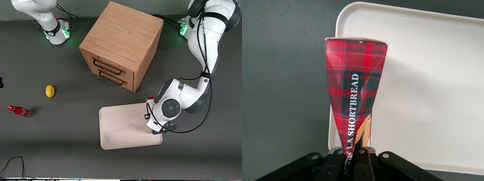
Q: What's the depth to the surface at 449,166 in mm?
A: 288 mm.
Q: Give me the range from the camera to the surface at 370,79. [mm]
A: 98 mm.
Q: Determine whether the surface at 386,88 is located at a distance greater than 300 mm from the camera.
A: No.
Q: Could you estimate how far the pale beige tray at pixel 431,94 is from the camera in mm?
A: 252 mm.
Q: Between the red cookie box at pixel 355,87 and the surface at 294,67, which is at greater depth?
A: The surface at 294,67.
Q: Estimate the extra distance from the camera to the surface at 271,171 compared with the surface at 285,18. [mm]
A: 72 mm.
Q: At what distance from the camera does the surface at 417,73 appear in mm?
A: 242 mm.
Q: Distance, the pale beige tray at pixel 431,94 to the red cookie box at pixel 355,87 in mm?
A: 197 mm.
